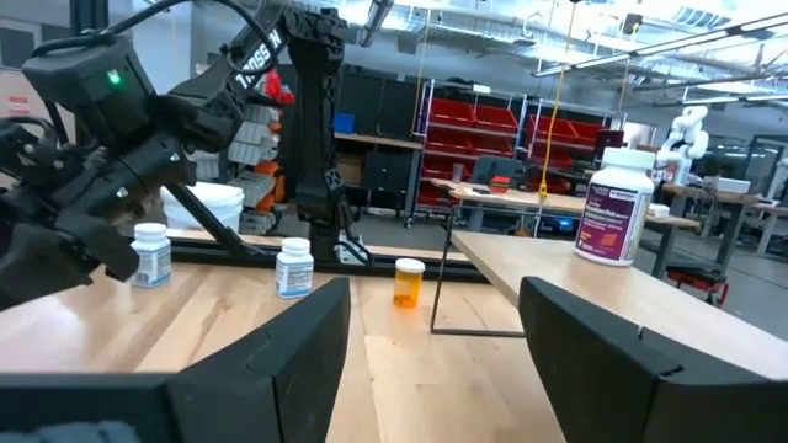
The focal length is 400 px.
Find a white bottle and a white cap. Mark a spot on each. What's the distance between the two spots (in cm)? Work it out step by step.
White bottle: pixel (619, 185), depth ≈ 42.5 cm
White cap: pixel (622, 158), depth ≈ 43.0 cm
Offset in the image plane ≈ 3.0 cm
Depth offset = 43.0 - 42.5 = 0.5 cm
Straight-line distance = sqrt(offset in the image plane^2 + depth offset^2) = sqrt(3.0^2 + 0.5^2) = 3.0 cm
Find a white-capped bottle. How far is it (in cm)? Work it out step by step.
Position in the image: (152, 241)
Edge pixels: (150, 223), (150, 287)
Apparent size = 287 - 223 = 64 px
True size ≈ 8.9 cm
Depth = focal length * true size / apparent size = 400 * 8.9 / 64 = 55.6 cm
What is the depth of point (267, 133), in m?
2.743
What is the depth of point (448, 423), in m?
0.374
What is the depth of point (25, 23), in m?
3.443
